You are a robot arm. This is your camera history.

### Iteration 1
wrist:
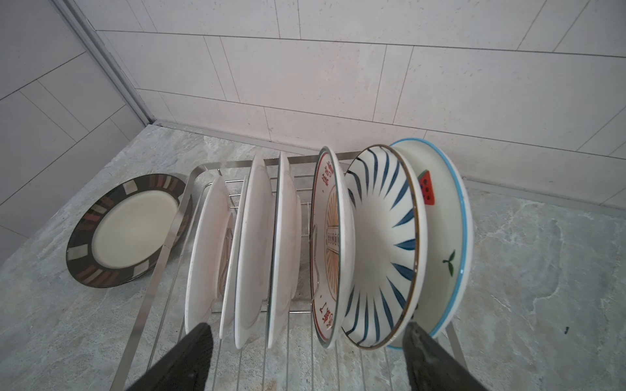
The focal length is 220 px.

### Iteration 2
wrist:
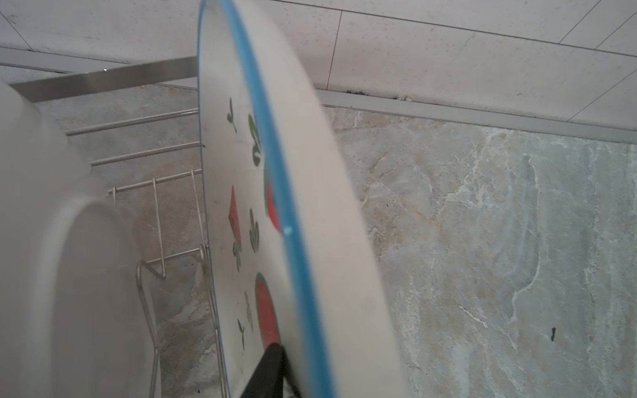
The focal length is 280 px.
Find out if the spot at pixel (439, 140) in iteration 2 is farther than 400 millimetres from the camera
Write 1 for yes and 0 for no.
0
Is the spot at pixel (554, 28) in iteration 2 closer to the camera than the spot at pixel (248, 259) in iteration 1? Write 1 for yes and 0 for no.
0
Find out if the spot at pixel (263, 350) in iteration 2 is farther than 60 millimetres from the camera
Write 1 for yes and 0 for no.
1
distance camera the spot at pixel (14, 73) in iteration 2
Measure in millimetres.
269 millimetres
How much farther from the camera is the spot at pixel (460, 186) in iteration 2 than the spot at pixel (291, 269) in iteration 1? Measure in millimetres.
104 millimetres
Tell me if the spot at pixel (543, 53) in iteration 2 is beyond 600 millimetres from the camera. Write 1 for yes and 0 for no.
0
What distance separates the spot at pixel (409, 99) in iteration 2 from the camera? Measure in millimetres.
341 millimetres
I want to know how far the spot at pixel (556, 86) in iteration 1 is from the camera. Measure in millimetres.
294 millimetres
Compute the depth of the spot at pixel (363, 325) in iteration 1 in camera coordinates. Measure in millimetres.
236 millimetres
